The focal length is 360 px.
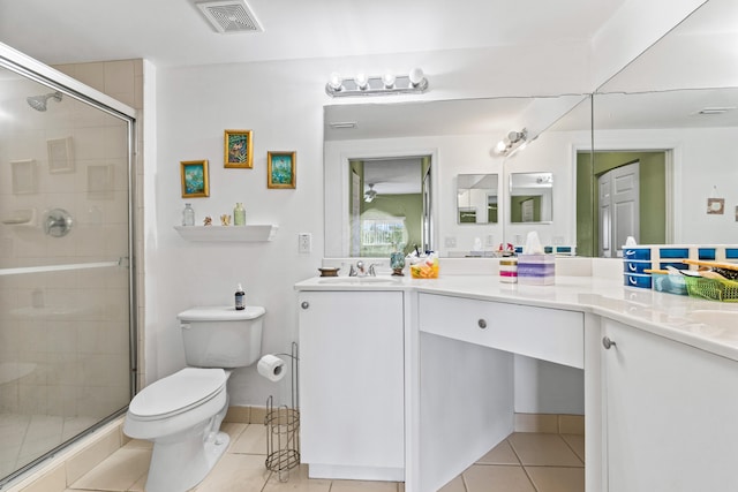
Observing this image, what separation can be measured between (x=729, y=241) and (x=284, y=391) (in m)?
2.03

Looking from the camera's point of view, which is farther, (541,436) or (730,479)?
(541,436)

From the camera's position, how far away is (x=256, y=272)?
6.70 ft

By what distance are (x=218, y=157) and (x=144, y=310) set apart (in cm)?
97

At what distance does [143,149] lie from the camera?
203cm

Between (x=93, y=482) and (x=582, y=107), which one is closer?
(x=93, y=482)

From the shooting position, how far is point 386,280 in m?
1.70

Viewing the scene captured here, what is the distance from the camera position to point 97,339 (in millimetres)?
1837

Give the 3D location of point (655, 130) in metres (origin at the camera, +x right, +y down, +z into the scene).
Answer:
(1.10, -0.44, 1.37)

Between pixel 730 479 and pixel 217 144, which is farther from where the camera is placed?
pixel 217 144

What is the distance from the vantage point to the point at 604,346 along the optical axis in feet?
2.93

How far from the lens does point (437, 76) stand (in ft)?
6.40

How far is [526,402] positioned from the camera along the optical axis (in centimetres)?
192

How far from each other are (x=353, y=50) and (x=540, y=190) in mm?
1253

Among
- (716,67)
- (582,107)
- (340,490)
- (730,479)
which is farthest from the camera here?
(582,107)

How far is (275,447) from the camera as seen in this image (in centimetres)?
178

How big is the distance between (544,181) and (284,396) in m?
1.86

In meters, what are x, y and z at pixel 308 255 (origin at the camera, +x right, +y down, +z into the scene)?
(-0.34, 0.05, 2.01)

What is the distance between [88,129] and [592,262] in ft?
8.68

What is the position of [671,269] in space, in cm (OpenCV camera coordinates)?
(97, 7, 114)

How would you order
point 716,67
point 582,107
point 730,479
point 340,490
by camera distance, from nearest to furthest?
point 730,479 → point 716,67 → point 340,490 → point 582,107

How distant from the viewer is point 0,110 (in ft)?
4.68

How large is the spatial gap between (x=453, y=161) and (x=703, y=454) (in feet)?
5.10
